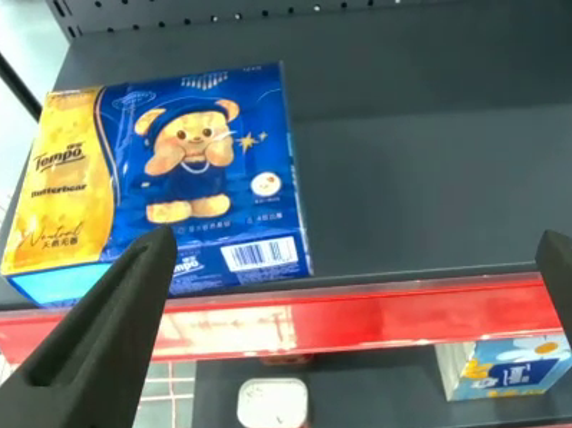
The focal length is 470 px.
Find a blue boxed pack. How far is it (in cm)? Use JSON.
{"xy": [161, 152], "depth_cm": 27.7}
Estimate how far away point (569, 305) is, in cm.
10.8
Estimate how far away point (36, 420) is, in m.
0.070
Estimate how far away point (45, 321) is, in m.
0.288
